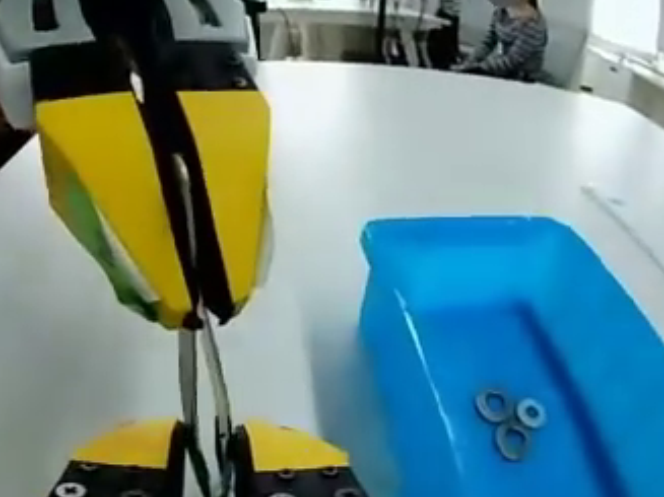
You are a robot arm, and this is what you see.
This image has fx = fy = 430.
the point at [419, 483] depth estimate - 12.9 centimeters
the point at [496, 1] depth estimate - 176.7 centimeters
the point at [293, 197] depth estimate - 30.5 centimeters
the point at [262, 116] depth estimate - 9.1 centimeters
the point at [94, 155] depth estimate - 6.7 centimeters
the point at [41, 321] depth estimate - 17.7 centimeters
